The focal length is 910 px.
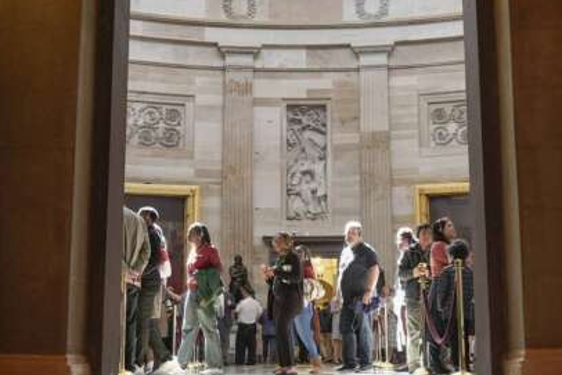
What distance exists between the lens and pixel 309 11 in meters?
19.8

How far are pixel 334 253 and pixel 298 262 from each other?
8.91m

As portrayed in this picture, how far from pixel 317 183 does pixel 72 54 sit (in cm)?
1410

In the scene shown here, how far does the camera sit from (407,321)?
1017cm

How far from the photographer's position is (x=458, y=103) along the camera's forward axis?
1891 cm

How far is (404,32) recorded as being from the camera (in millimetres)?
19428

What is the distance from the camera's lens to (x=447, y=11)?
19136mm

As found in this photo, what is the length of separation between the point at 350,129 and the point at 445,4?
3.30m

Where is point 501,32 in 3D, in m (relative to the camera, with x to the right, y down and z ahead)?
(1.36, -0.95, 5.60)

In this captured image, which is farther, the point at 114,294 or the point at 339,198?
the point at 339,198

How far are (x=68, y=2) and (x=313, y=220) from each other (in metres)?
13.8

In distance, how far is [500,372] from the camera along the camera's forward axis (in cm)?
535

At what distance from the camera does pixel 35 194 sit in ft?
16.5

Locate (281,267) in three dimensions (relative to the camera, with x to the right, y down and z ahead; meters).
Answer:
(0.01, 0.86, 9.87)

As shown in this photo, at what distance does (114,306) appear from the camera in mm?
5511

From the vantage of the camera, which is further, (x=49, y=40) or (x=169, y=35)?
(x=169, y=35)

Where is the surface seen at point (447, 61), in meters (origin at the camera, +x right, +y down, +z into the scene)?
(3.50, -2.64, 19.09)

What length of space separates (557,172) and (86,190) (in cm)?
274

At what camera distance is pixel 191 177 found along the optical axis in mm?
18961

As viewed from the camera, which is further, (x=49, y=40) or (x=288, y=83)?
(x=288, y=83)

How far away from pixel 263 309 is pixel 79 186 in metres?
12.3
